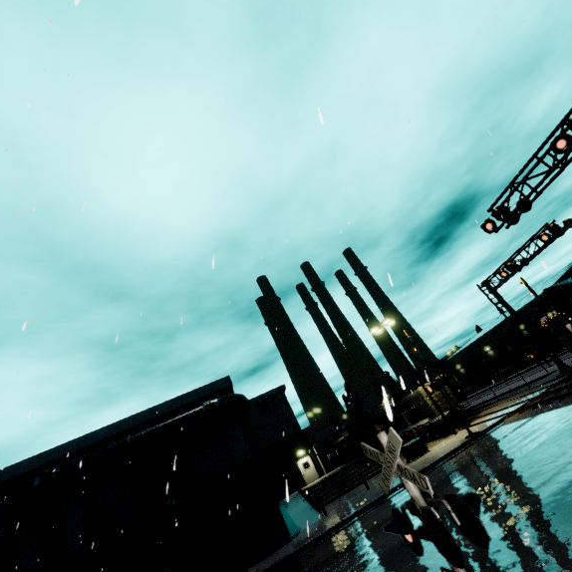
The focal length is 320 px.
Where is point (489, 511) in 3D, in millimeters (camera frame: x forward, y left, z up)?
(8488, -5636, -6265)

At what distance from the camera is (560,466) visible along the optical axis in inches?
348

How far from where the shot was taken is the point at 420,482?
265 cm

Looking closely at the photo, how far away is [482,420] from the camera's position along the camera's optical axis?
22962 mm

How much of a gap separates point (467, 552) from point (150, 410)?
19.5m

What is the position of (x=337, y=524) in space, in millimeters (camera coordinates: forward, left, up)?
(15542, -2588, -12051)

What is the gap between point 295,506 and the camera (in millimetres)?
23797

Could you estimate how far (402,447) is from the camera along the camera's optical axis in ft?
74.6

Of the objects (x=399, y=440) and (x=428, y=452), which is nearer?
(x=399, y=440)

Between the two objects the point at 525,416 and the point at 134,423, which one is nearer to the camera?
the point at 525,416

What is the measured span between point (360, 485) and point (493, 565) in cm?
2105

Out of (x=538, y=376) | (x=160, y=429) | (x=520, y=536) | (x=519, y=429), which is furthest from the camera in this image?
(x=538, y=376)

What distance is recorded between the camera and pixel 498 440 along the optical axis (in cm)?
1563

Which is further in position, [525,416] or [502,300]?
[502,300]

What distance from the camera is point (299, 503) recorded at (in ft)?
78.8

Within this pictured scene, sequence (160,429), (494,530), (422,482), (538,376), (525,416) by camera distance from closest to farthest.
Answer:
1. (422,482)
2. (494,530)
3. (525,416)
4. (160,429)
5. (538,376)

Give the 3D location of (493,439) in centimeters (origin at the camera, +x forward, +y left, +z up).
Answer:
(1643, -1102, -822)

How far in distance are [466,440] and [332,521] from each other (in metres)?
9.12

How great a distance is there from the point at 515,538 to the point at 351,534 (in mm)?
9171

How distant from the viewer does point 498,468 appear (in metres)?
11.5

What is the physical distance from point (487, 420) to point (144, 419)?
23.0 m

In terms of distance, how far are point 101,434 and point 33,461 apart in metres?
3.73

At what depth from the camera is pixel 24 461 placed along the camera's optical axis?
18.9 meters
